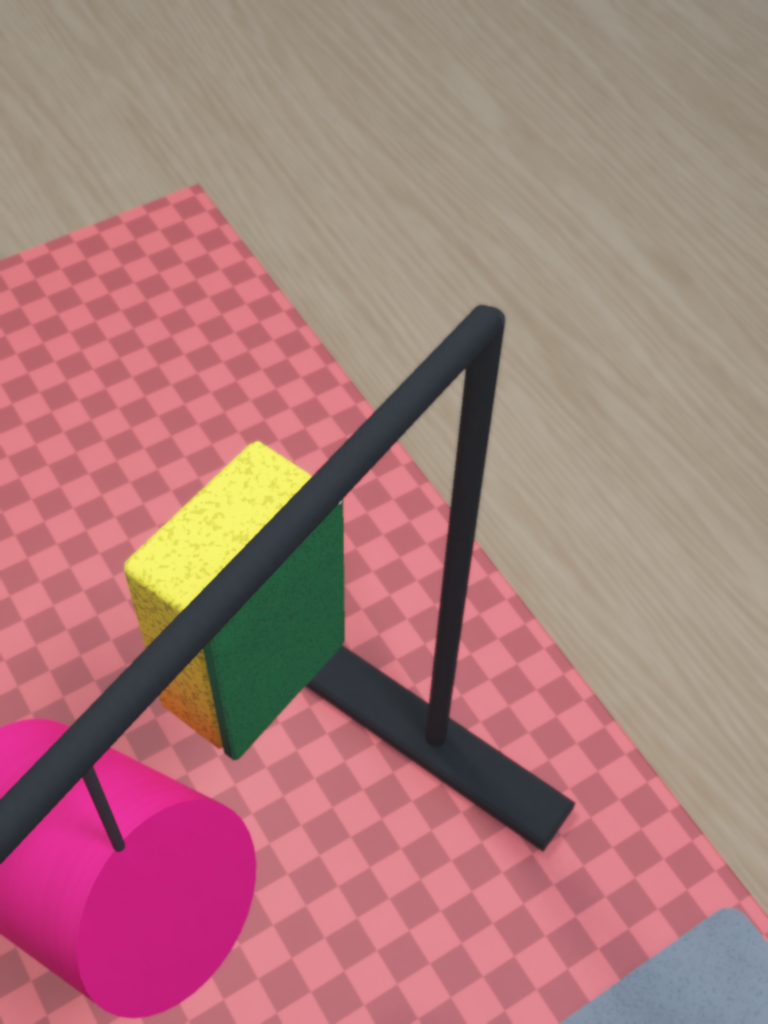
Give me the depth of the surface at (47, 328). about 34.5 inches
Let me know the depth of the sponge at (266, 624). about 15.9 inches
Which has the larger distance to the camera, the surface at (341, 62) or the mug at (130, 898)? the surface at (341, 62)
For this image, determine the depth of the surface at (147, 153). about 89.5 inches
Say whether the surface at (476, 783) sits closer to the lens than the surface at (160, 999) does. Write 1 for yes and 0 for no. 0
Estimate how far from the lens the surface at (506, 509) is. about 73.3 inches
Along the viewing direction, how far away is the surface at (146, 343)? about 34.2 inches
